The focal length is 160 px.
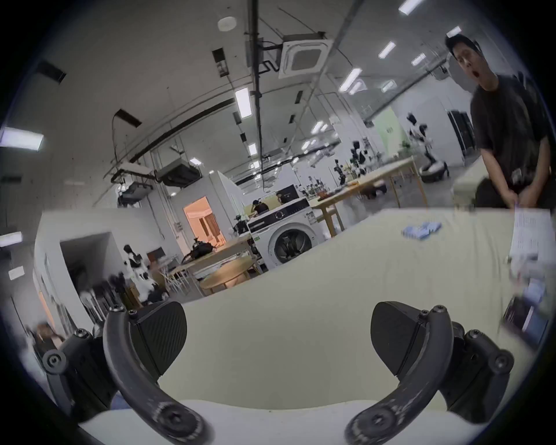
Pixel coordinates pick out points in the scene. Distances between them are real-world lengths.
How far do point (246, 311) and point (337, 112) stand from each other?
7250 millimetres

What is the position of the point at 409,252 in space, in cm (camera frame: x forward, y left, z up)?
(44.3, -45.2, -10.4)

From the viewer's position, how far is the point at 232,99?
3123 millimetres

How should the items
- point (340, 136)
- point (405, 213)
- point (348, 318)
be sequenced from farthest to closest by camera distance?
point (340, 136) > point (405, 213) > point (348, 318)

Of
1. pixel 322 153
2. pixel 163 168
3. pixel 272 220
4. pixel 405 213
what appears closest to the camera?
pixel 405 213

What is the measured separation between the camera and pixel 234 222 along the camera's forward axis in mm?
6231

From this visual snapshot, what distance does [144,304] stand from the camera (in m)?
2.54

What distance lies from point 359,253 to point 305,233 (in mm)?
843

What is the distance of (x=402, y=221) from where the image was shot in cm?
68.6

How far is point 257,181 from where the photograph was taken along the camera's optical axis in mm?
8428

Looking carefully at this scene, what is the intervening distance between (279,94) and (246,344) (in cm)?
780.9

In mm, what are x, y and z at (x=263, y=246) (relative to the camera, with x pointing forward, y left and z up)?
(1428, 127, -206)

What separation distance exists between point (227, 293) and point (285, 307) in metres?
0.45

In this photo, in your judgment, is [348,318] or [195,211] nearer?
[348,318]

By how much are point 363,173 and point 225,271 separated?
4.06m

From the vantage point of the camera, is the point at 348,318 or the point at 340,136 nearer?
the point at 348,318

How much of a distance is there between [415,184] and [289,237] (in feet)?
12.51

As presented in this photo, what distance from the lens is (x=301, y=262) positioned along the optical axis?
2.765ft

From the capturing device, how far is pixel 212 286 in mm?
1459

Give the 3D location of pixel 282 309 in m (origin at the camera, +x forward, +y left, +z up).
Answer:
(0.497, -0.016, -0.289)

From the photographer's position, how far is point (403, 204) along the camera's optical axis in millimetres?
2412

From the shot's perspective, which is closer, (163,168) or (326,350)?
(326,350)

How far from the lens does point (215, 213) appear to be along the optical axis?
6.14 meters
